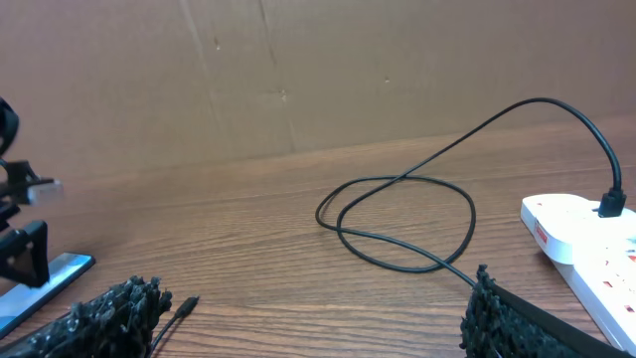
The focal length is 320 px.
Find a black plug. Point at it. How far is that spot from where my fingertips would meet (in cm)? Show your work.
Where the fingertips would meet: at (314, 296), depth: about 9.5 cm
Black plug: at (612, 202), depth: about 26.7 cm
Ahead = object depth - fingertip depth = 26.7 - 9.5 = 17.2 cm
Right of the fingertips: about 24.9 cm
Down from the fingertips: about -1.4 cm
Distance = sqrt(ahead^2 + right^2 + down^2) = sqrt(17.2^2 + 24.9^2 + (-1.4)^2) = 30.3 cm
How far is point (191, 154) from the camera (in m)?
0.702
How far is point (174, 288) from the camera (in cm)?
37.3
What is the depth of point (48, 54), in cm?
64.6
